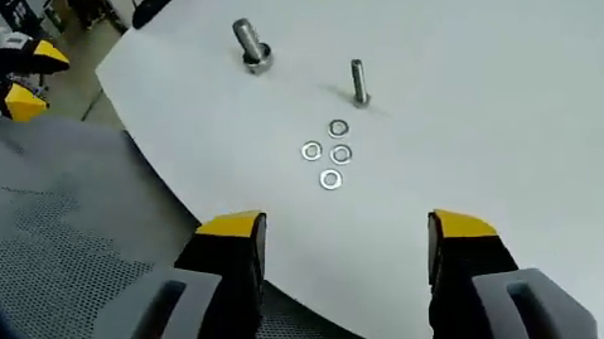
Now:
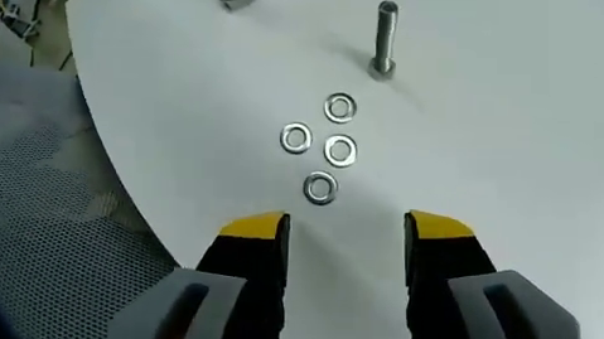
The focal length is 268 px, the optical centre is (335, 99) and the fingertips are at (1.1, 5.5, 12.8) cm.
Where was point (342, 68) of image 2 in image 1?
[336, 103]
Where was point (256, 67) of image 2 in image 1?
[279, 110]
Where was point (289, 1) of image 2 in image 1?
[297, 61]
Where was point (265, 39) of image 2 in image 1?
[283, 91]
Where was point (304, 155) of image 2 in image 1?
[317, 161]
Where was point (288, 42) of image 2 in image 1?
[298, 91]
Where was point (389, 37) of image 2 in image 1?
[361, 80]
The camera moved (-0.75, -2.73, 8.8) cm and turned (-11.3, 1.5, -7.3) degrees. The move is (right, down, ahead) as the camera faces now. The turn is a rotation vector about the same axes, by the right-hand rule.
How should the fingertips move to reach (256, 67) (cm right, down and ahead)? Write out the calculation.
Match in image 1: (279, 110)
Lens distortion: too large to triangulate
Estimated depth ≈ 18.1 cm
Right of the camera ≈ -5.5 cm
Down from the camera ≈ -2.2 cm
Offset = (right, down, depth) - fingertips = (-5.5, -2.2, 18.1) - (1.1, 5.5, 12.8) = (-6.6, -7.7, 5.3) cm
Between the fingers? no
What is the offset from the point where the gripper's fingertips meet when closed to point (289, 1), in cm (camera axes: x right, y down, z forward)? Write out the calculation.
Match in image 1: (297, 61)
Lens distortion: small
Without the rotation = (297, 61) rotated by (11.3, -1.5, 7.3) degrees = (297, -1)
Parallax in x = 297 - 289 = 8 px, too small to triangulate
Estimated depth ≈ 20.2 cm
Right of the camera ≈ -3.7 cm
Down from the camera ≈ -7.8 cm
Offset = (right, down, depth) - fingertips = (-3.7, -7.8, 20.2) - (1.1, 5.5, 12.8) = (-4.8, -13.3, 7.4) cm
Between the fingers? no
